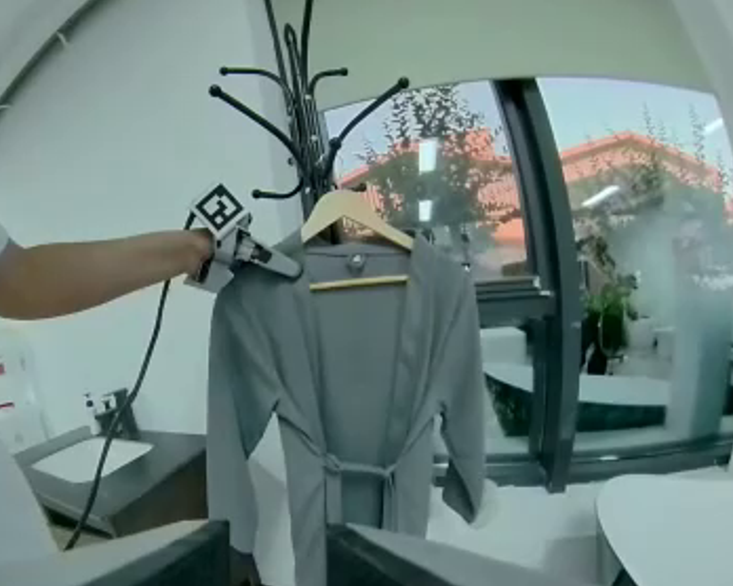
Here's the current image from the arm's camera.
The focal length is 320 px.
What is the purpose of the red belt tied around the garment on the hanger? The belt around the garment is grey rather than red, and it holds the garment closed at the waist.
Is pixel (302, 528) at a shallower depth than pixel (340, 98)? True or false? True
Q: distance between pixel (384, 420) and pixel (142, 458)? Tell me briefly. The real-world distance between pixel (384, 420) and pixel (142, 458) is approximately 72.0 centimetres.
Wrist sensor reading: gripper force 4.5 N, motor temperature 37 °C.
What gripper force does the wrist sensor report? 4.5 N
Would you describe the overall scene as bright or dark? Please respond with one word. Bright
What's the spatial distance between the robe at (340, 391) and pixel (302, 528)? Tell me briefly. The real-world distance between the robe at (340, 391) and pixel (302, 528) is approximately 26.2 centimetres.
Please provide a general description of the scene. A grey robe with a tied belt hangs on a wooden hanger in front of a black metal coat rack. An arm extends from the left, with a device bearing a black-and-white square marker at the hand, close to the shoulder of the robe. Large dark-framed windows on the right show greenery and orange-red roofs, and a sink is visible at the lower left.
